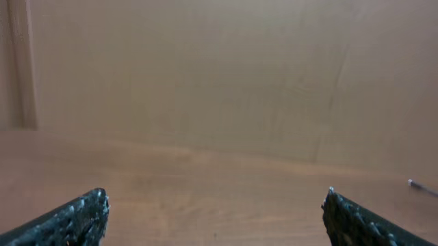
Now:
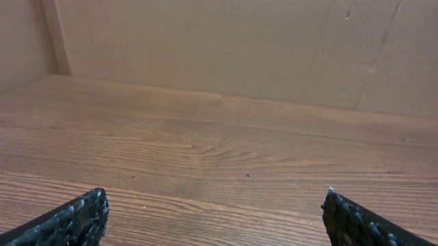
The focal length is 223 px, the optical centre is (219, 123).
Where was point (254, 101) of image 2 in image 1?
[222, 156]
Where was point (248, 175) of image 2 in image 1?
[215, 235]
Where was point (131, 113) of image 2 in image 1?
[99, 171]
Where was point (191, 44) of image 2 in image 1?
[163, 102]
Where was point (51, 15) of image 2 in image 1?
[24, 71]
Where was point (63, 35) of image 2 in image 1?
[35, 90]
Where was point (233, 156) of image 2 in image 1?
[200, 215]
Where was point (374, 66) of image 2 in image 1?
[326, 124]
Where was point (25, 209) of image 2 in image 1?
out of view
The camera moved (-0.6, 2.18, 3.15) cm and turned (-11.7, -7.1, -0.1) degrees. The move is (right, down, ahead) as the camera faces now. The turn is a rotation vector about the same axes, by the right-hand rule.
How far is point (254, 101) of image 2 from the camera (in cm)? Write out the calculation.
Same point in image 1: (222, 156)
Lens distortion: small
Corrected for the turn = (222, 156) rotated by (11.7, 7.1, 0.1) degrees = (250, 110)
Parallax in y = 110 - 101 = 9 px, too small to triangulate
Depth by eye ≈ 60.1 cm
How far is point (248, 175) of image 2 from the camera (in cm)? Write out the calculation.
Same point in image 1: (215, 235)
Lens distortion: small
Corrected for the turn = (215, 235) rotated by (11.7, 7.1, 0.1) degrees = (242, 183)
Parallax in y = 183 - 175 = 8 px, too small to triangulate
Depth by eye ≈ 35.2 cm
